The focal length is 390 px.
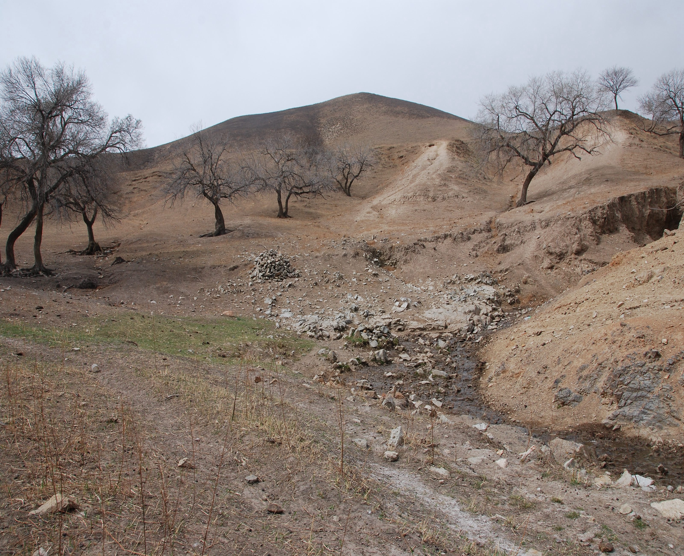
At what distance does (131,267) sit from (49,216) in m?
10.6

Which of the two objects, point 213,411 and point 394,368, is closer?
point 213,411

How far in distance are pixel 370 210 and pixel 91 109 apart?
19.0m

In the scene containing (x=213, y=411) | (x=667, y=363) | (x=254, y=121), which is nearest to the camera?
(x=213, y=411)

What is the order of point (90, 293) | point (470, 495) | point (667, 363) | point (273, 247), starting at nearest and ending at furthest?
point (470, 495), point (667, 363), point (90, 293), point (273, 247)

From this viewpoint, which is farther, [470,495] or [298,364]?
[298,364]

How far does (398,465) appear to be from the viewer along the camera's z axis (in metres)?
4.81

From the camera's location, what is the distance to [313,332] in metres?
12.1

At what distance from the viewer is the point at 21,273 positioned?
16516mm

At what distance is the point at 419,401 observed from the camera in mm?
8062

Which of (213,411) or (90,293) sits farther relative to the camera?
(90,293)

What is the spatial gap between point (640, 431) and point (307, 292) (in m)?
11.3

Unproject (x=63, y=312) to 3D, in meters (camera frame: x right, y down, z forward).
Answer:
(-7.58, 0.93, 10.52)

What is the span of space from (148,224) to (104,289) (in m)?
17.2

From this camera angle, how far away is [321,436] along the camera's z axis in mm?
5082

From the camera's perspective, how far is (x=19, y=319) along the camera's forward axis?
9227 millimetres

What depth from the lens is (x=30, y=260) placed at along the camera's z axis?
1980 centimetres

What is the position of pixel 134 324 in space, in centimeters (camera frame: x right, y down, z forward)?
(-563, 127, 1049)

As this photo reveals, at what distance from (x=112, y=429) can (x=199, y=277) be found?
13.8 metres

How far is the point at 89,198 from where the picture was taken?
18.2 meters

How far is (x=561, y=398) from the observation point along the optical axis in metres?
7.08

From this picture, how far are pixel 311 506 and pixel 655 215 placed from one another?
64.9ft

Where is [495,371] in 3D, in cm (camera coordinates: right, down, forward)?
(354, 214, 892)
